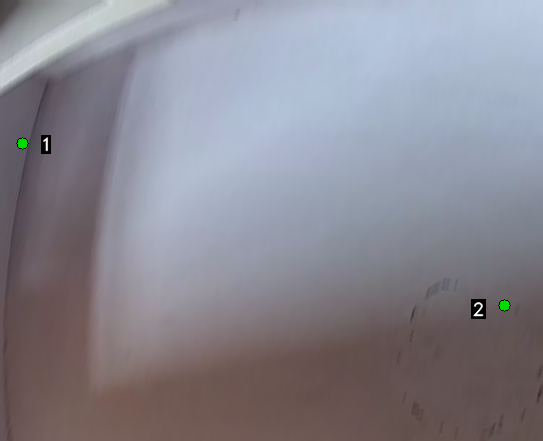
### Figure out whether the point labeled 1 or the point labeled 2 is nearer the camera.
the point labeled 2

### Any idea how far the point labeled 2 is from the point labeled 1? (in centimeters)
about 32.7 centimeters

